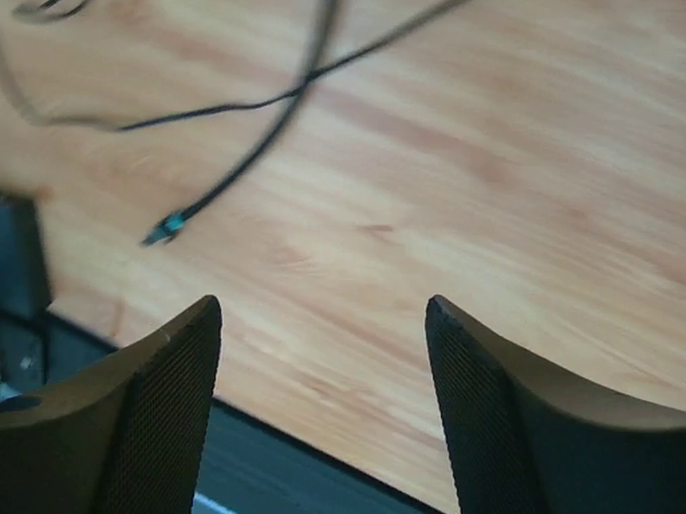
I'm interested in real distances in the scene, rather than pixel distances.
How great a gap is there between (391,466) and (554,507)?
0.357 m

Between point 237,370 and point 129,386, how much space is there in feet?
1.094

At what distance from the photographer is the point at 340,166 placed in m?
0.301

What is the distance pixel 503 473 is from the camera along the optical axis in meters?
0.087

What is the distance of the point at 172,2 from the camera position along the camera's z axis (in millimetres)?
285

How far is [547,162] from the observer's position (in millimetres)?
265

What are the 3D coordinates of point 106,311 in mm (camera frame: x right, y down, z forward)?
(-196, 45, 424)

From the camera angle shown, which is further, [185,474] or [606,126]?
[606,126]

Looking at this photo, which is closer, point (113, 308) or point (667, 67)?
point (667, 67)

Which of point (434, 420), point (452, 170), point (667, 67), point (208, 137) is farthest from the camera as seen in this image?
point (434, 420)

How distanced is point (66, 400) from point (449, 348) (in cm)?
8.1

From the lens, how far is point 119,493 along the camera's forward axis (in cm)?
7.8

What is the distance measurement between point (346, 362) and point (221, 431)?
15.1 centimetres

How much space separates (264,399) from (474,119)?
268 mm

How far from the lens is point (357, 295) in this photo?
0.339m

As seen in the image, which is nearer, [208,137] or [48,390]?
[48,390]

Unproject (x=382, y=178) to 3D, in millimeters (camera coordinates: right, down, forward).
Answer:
(22, -45, 296)

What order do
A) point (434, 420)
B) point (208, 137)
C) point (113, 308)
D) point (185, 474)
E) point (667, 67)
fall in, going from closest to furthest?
point (185, 474)
point (667, 67)
point (208, 137)
point (434, 420)
point (113, 308)

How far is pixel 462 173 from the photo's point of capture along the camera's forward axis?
28.1 cm

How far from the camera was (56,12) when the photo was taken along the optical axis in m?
0.311

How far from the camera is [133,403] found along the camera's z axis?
82 mm

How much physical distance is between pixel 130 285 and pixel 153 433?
1.104ft

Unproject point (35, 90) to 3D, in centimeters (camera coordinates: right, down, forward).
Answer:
(-21.1, -11.5, 34.3)
